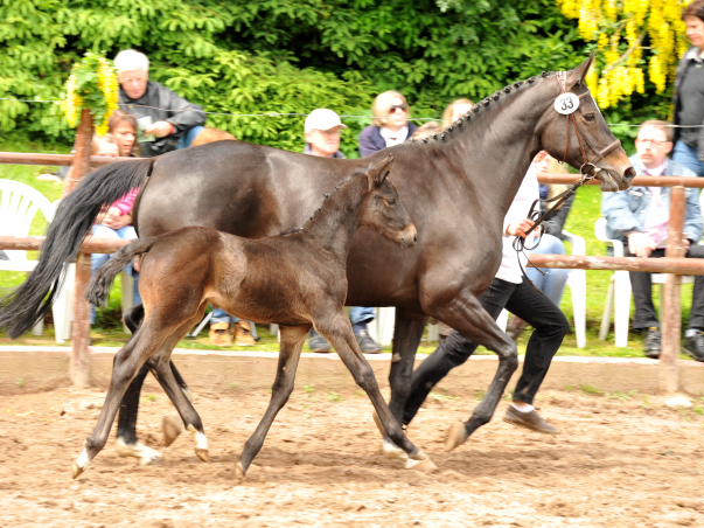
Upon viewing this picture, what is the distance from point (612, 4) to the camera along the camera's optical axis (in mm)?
18449

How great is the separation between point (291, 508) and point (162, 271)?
1.18 metres

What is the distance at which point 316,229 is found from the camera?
28.1ft

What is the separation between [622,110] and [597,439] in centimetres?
1153

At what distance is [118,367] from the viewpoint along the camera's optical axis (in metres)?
7.95

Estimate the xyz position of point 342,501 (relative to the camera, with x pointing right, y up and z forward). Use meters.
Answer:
(-0.04, -1.03, 7.80)

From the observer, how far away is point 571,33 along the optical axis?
70.0 feet

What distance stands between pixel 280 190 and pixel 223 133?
4115mm

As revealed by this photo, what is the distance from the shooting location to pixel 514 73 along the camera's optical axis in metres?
21.4

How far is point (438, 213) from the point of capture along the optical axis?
9.33 meters

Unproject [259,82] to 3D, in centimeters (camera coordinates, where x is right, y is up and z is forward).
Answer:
(-101, 199, 1967)

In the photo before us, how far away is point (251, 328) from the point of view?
12.7 metres

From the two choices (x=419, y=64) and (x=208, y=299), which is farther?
(x=419, y=64)

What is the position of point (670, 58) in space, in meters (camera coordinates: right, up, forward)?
(3.38, 2.18, 19.01)

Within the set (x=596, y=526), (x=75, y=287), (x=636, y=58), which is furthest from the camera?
(x=636, y=58)

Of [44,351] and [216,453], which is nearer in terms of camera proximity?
[216,453]

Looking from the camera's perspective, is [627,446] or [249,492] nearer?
[249,492]

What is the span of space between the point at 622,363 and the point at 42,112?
858 cm

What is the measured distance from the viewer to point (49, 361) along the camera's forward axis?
11456mm

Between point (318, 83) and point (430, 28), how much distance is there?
5.53 feet

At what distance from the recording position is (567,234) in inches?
538

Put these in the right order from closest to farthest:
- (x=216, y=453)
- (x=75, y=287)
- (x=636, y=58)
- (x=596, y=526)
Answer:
(x=596, y=526) < (x=216, y=453) < (x=75, y=287) < (x=636, y=58)

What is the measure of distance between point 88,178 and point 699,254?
534cm
